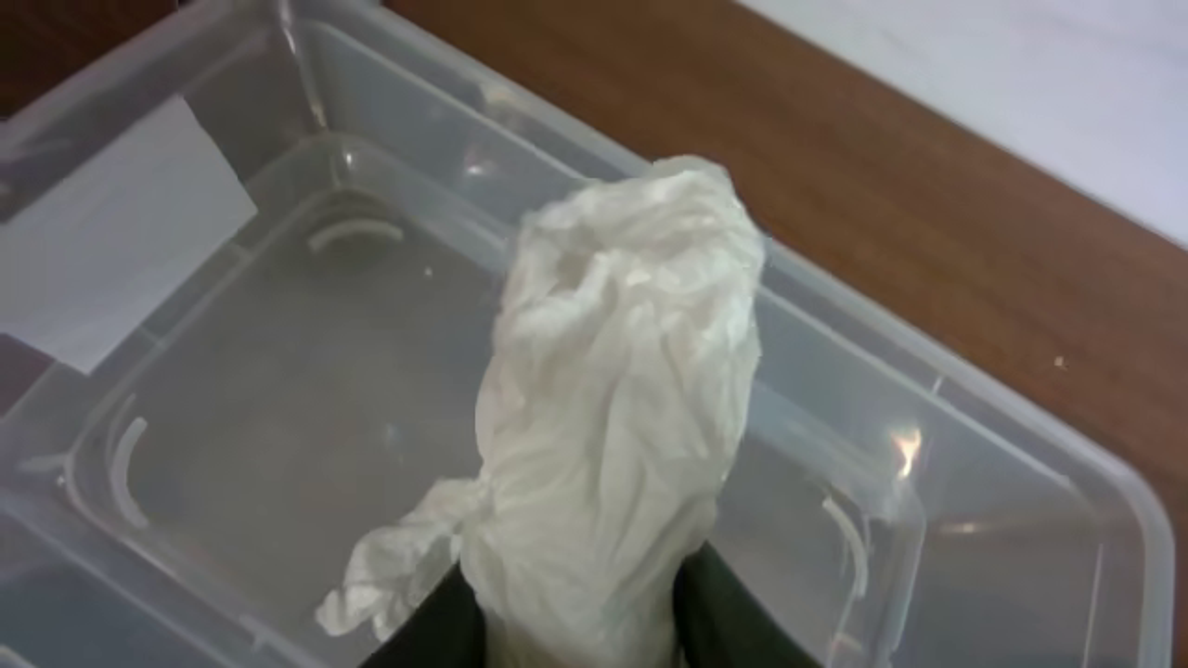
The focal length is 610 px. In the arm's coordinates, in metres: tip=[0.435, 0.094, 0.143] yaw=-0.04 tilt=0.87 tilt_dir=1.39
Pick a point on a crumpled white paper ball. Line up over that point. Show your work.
Crumpled white paper ball: pixel (622, 390)
Going straight down, the gripper lands at: (588, 548)
Offset right in the picture ≈ 0.001 m
Offset up in the picture ≈ 0.020 m
Picture right, in the arm's axes = (cos(yaw), sin(yaw)) = (cos(-0.04), sin(-0.04)) = (0.999, -0.040)
Picture up, in the arm's axes = (-sin(yaw), cos(yaw)) = (0.040, 0.999)
Move = offset right × picture right + offset up × picture up = 0.001 × (0.999, -0.040) + 0.020 × (0.040, 0.999) = (0.002, 0.020) m
Goal = tip + move = (0.435, 0.094) + (0.002, 0.020) = (0.437, 0.114) m
Distance to move = √(0.002² + 0.020²) = 0.02010 m
Lined up already (within 0.02 m)? 0.02010 ≥ 0.02, so no
